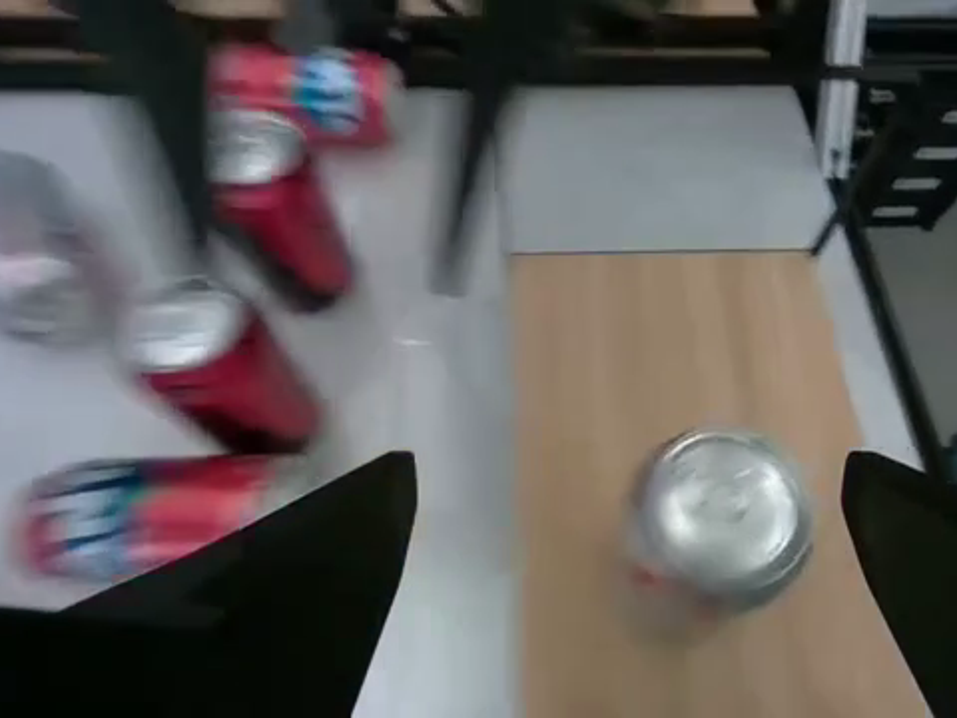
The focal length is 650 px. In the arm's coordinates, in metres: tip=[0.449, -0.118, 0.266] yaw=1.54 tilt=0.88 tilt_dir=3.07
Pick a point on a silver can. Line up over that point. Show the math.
Silver can: at (720, 507)
Going straight down, the gripper lands at: (559, 649)
Gap right in the image ≈ 0.048 m
Gap up in the image ≈ 0.028 m
Image right, in the arm's axes = (cos(yaw), sin(yaw)) = (cos(1.54), sin(1.54)) = (0.031, 1.000)
Image up, in the arm's axes = (-sin(yaw), cos(yaw)) = (-1.000, 0.031)
Move = gap right × image right + gap up × image up = 0.048 × (0.031, 1.000) + 0.028 × (-1.000, 0.031) = (-0.027, 0.049) m
Goal = tip + move = (0.449, -0.118) + (-0.027, 0.049) = (0.422, -0.069) m
Length of the move = √((-0.027)² + 0.049²) = 0.056 m
Lined up before the move (within 0.02 m)? 0.056 ≥ 0.02, so no
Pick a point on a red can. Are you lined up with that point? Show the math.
Red can: at (272, 202)
Going straight down, the gripper lands at: (559, 649)
Gap right in the image ≈ -0.156 m
Gap up in the image ≈ 0.205 m
Image right, in the arm's axes = (cos(yaw), sin(yaw)) = (cos(1.54), sin(1.54)) = (0.031, 1.000)
Image up, in the arm's axes = (-sin(yaw), cos(yaw)) = (-1.000, 0.031)
Move = gap right × image right + gap up × image up = -0.156 × (0.031, 1.000) + 0.205 × (-1.000, 0.031) = (-0.210, -0.150) m
Goal = tip + move = (0.449, -0.118) + (-0.210, -0.150) = (0.239, -0.268) m
Length of the move = √((-0.210)² + (-0.150)²) = 0.258 m
Lined up (within 0.02 m)? 0.258 ≥ 0.02, so no
